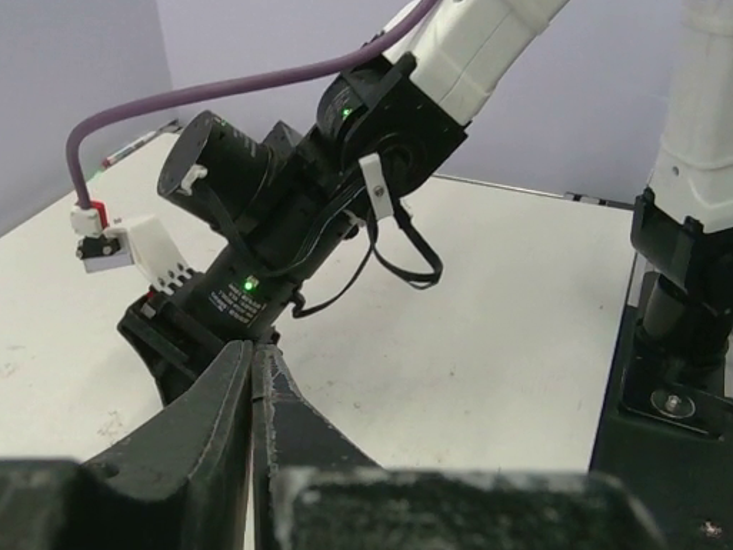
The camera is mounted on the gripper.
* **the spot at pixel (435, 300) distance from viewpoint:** 63.1 centimeters.
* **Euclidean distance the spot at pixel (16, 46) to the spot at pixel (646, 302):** 77.0 centimeters.
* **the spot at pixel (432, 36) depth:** 33.7 centimeters.
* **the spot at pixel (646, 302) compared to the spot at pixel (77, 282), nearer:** The spot at pixel (646, 302).
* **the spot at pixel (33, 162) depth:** 80.3 centimeters.
